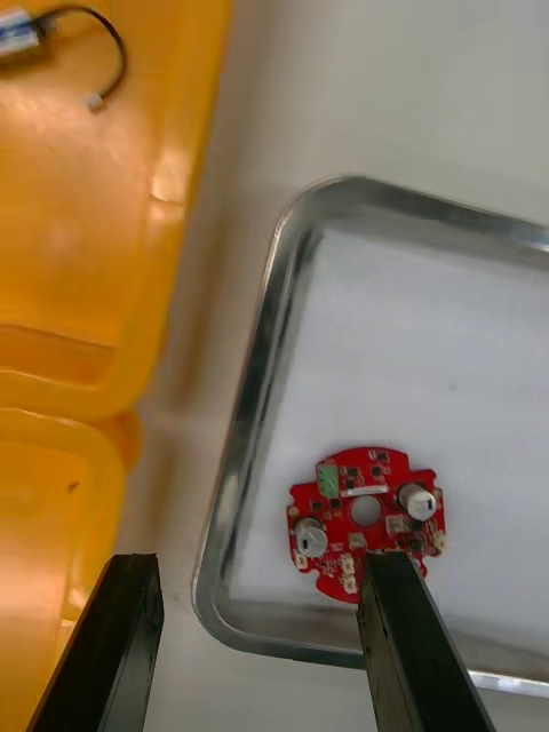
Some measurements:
[request] Between the metal tray at [245, 456] and the round red circuit board at [365, 522], how far is it? Report lengths in m.
[reply] 0.086 m
[request] Between the spot at pixel [479, 677] and the spot at pixel [459, 333], how far is it? Report lengths in m.
[reply] 0.206 m
[request] Between the spot at pixel [111, 451] and the spot at pixel [272, 68], how far is it? Report lengths in m.
[reply] 0.206 m
[request] Between the spot at pixel [109, 127] and the spot at pixel [325, 718], how far is it? Report lengths in m.
[reply] 0.382 m
[request] Depth of the spot at pixel [272, 68] from the viewer? Report lengths in m.
[reply] 0.231 m
